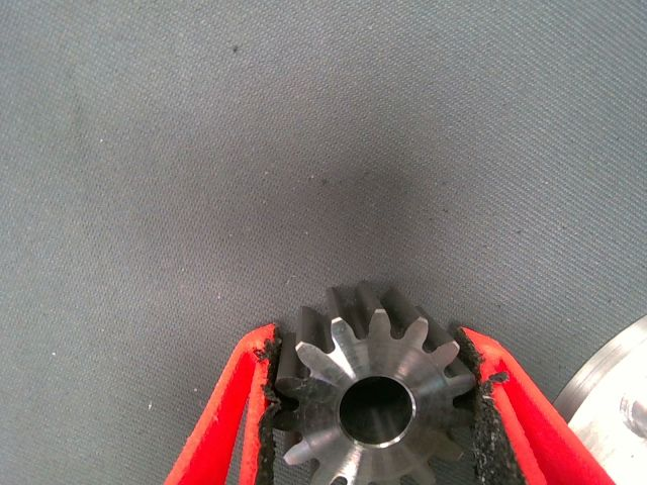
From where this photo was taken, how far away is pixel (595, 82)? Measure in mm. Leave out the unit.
97
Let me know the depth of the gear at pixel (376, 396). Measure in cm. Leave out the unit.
8.0
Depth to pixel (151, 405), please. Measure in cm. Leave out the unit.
10.1
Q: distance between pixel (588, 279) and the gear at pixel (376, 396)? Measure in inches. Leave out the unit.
2.7
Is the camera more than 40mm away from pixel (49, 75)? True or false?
True
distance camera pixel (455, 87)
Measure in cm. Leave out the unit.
9.5
